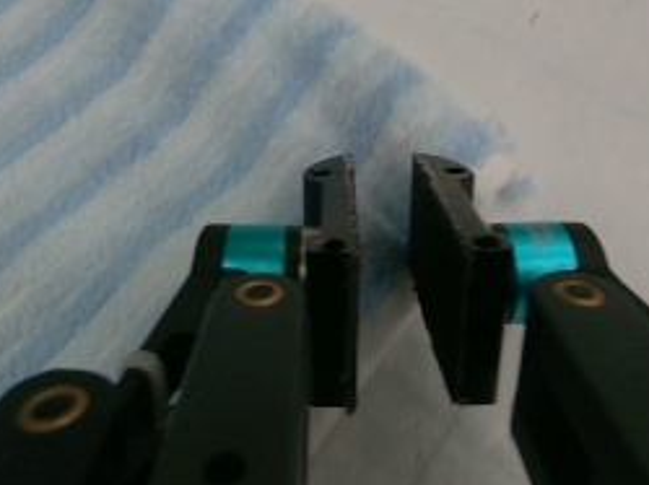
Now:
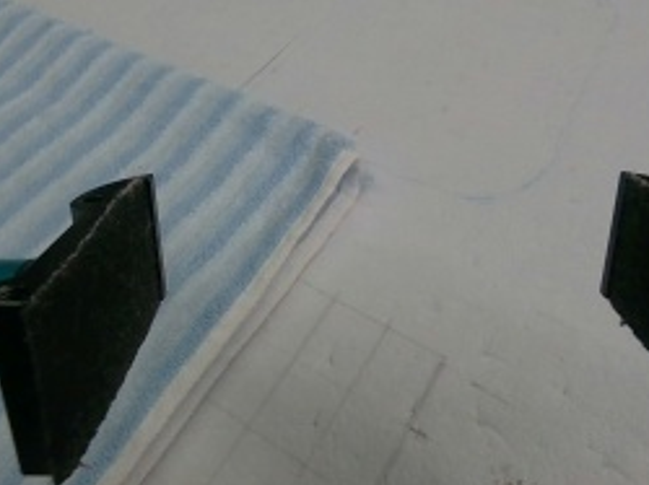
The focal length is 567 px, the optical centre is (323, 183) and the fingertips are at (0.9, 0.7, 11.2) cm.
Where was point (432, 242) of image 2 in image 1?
out of view
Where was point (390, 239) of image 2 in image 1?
[603, 219]
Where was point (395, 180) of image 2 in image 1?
[604, 113]
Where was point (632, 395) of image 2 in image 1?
out of view
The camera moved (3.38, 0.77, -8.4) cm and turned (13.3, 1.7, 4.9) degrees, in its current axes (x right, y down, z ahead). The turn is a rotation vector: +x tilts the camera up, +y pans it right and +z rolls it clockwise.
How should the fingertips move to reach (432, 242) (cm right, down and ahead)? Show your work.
In image 1: out of view, so can't triangulate
Depth by eye ~ 20.0 cm
Right of the camera = (x - centre x) * depth / focal length = (432 - 323) * 20.0 / 567 = 3.8 cm
Down from the camera = (y - centre y) * depth / focal length = (242 - 183) * 20.0 / 567 = 2.1 cm
From the fingertips = (right, down, depth) - fingertips = (3.8, 2.1, 20.0) - (0.9, 0.7, 11.2) = (2.9, 1.4, 8.8) cm
Is that point where the fingertips would close? no
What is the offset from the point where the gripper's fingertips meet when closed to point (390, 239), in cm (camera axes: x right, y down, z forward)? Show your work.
In image 1: (603, 219)
Lens distortion: small
Corrected for the turn = (603, 219) rotated by (-13.3, -1.7, -4.9) degrees = (600, 329)
Shift in x = 600 - 390 = 210 px
Pixels from centre = 600 - 323 = 277 px
Depth = (focal length * move right - pixels from centre * move ahead) / shift = (567 * 3.38 - 277 * (-8.4)) / 210 = (1916.46 - (-2326.8)) / 210 = 4243.26 / 210 = 20.2 cm
Right of the camera = (x - centre x) * depth / focal length = (390 - 323) * 20.2 / 567 = 2.4 cm
Down from the camera = (y - centre y) * depth / focal length = (239 - 183) * 20.2 / 567 = 2.0 cm
From the fingertips = (right, down, depth) - fingertips = (2.4, 2.0, 20.2) - (0.9, 0.7, 11.2) = (1.5, 1.3, 9.0) cm
Is that point where the fingertips would close? no
